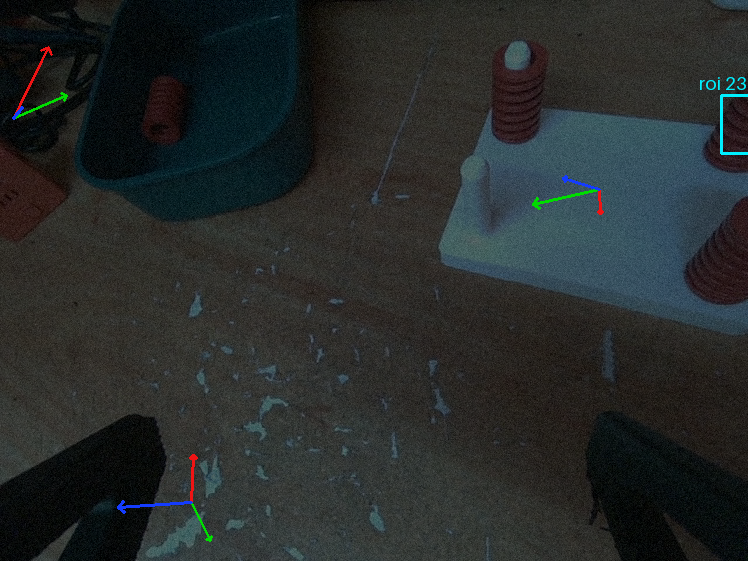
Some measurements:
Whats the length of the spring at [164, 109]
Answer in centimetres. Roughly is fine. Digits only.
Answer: 6
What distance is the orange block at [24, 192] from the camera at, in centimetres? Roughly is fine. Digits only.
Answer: 37
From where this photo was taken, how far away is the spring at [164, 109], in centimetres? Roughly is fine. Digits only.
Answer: 37
